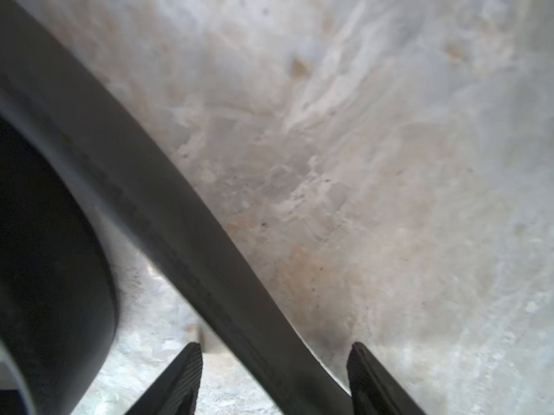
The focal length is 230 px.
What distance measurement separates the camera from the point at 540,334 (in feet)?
0.322

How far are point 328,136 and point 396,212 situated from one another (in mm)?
34

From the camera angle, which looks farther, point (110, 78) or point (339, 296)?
point (339, 296)

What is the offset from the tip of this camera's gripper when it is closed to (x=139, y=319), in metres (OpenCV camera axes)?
(-0.057, -0.011, 0.001)

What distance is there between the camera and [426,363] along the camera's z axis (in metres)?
0.103

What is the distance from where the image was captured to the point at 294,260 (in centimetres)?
8.5

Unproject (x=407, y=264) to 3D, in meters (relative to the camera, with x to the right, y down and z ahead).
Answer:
(0.048, 0.020, 0.086)

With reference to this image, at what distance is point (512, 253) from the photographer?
0.279 ft

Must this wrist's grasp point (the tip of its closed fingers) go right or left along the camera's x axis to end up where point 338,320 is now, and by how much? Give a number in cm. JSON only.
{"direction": "right", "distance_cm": 2.6}

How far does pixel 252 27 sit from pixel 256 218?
5.1 cm

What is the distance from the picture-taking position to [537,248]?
0.277 ft

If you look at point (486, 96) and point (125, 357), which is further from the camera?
point (125, 357)

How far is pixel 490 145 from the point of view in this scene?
2.86 inches

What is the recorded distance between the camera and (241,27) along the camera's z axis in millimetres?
63

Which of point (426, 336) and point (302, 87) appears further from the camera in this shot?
point (426, 336)

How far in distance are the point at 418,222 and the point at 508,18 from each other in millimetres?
55

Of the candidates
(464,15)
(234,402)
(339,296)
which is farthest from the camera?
(234,402)

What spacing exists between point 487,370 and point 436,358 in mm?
26

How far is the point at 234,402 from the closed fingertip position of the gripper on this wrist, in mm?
45

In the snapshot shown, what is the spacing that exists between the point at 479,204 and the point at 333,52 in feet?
0.217

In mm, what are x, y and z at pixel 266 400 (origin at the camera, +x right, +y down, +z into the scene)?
(-5, 88, 110)

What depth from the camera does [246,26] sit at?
0.063m

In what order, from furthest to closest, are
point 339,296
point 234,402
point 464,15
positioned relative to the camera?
point 234,402
point 339,296
point 464,15

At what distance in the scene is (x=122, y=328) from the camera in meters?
0.096

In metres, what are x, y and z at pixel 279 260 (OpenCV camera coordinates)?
(0.001, 0.018, 0.085)

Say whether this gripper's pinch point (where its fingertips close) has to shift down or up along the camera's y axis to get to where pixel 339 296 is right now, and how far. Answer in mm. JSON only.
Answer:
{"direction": "up", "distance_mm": 21}

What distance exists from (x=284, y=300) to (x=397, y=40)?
3.36 inches
